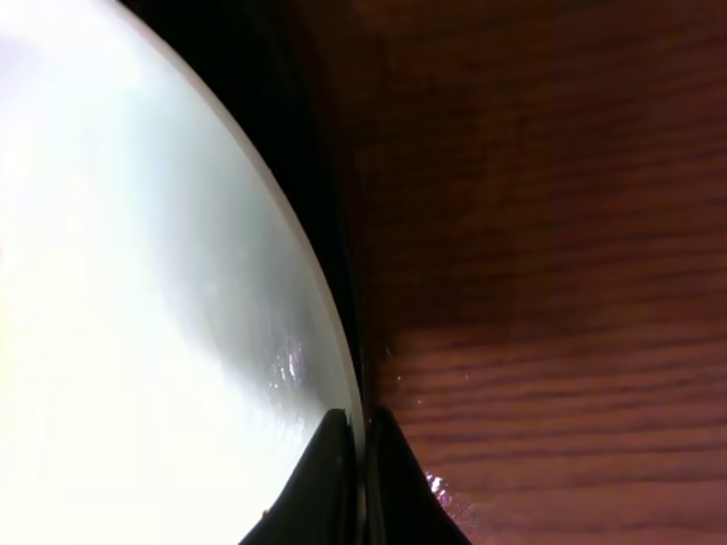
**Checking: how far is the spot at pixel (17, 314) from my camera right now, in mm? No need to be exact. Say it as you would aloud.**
one hundred fourteen millimetres

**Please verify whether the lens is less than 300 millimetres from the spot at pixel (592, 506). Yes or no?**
yes

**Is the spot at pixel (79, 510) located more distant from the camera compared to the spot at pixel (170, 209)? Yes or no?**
yes

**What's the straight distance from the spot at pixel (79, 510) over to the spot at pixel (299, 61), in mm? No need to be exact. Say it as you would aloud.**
one hundred twenty-three millimetres

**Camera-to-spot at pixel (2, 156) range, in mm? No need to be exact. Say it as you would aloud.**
one hundred four millimetres

